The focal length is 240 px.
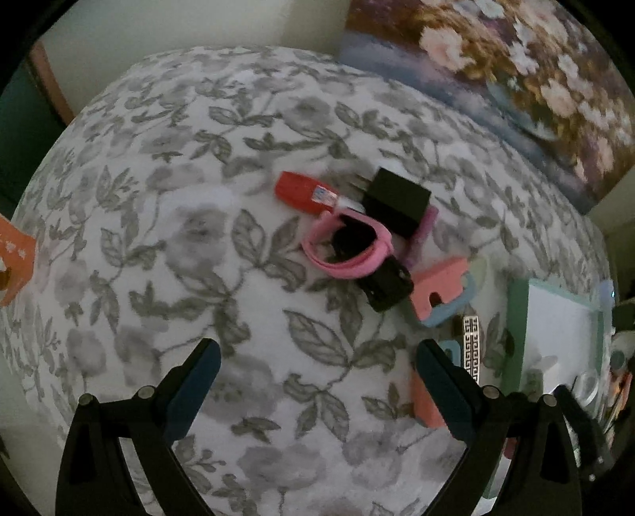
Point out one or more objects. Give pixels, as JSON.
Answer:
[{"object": "pink band", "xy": [349, 254]}]

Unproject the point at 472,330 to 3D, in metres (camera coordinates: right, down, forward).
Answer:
(0.130, 0.047, 0.168)

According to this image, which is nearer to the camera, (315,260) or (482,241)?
(315,260)

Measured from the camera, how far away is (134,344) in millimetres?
153

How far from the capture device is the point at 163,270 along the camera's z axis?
173 mm

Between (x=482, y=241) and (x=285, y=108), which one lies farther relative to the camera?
(x=285, y=108)

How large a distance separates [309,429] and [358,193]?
19.2 cm

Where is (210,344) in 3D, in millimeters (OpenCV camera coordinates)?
(-48, 32, 99)

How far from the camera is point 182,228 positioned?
184mm

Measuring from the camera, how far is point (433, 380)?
0.292 feet

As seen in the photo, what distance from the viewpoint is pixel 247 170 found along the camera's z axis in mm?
205

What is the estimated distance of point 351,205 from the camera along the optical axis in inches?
7.37

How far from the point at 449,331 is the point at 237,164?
24.3 centimetres

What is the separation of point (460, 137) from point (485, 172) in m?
0.060

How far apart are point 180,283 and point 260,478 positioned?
0.168 metres

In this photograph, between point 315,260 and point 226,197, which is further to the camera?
point 226,197

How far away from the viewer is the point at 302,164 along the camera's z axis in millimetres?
209

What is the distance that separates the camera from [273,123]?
22.6 cm
